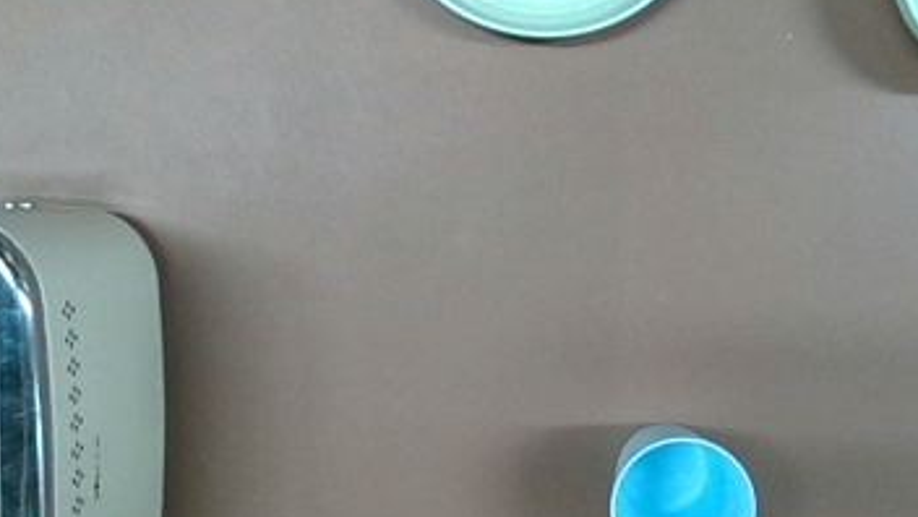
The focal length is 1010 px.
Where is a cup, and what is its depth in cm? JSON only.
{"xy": [681, 500], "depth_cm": 61.5}
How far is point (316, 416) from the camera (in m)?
0.622
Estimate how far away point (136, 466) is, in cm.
56.0
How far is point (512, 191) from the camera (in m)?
0.613
